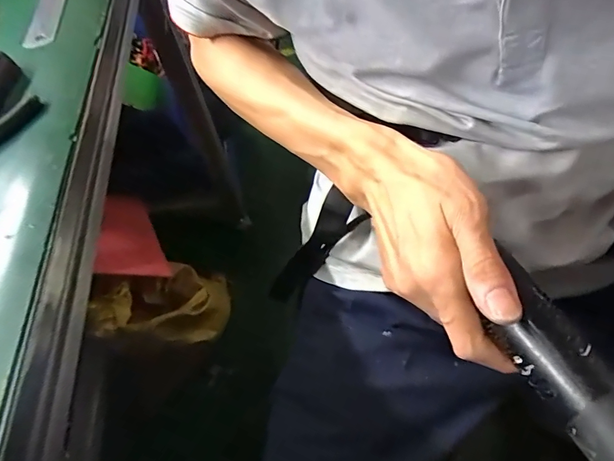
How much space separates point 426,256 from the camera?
8.62 inches

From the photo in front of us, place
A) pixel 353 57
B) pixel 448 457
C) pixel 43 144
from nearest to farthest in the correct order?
pixel 353 57 → pixel 43 144 → pixel 448 457

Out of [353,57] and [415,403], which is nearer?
[353,57]

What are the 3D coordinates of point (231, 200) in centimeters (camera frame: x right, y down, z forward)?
(-19.3, -7.8, 112.3)

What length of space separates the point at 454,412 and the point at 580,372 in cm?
20.7

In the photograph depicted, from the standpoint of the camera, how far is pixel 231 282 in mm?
1131

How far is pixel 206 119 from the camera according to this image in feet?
2.886

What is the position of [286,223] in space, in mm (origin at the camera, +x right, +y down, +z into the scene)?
(-55, -21, 1229)

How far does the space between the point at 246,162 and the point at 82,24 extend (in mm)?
724

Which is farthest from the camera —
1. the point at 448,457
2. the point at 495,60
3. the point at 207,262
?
the point at 207,262

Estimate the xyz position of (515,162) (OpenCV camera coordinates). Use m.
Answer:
(0.152, -0.050, 0.289)

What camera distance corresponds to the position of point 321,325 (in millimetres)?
389

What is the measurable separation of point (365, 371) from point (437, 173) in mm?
205

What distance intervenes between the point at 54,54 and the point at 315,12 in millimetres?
255

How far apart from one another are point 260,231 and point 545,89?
975mm

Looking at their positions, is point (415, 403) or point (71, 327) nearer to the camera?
point (71, 327)

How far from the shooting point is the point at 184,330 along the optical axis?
0.879 meters

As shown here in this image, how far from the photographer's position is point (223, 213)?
3.639 ft

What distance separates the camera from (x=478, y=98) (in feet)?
0.923

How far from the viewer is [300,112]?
0.309m

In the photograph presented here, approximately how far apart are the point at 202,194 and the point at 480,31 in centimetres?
76.4

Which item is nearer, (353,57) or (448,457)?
(353,57)

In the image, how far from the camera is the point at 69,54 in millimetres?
388
